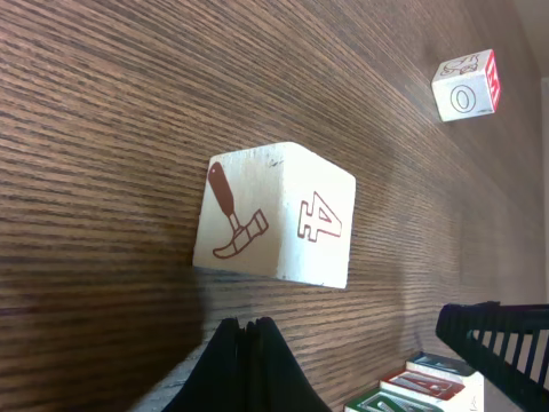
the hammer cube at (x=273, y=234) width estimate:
4 cm
